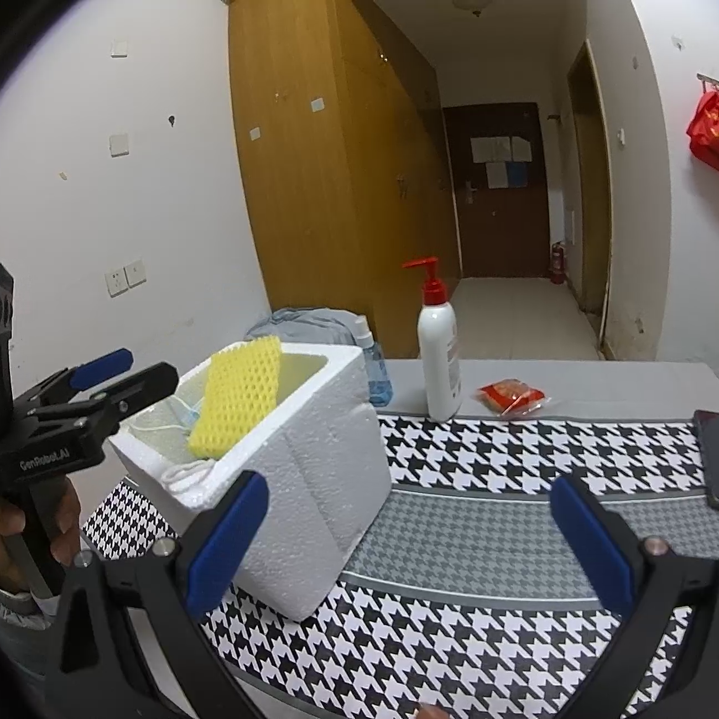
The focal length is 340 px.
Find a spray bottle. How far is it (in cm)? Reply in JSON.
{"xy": [436, 326], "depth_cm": 37.2}
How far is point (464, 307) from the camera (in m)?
2.976
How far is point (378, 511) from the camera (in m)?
0.318
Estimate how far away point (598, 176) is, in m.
1.938
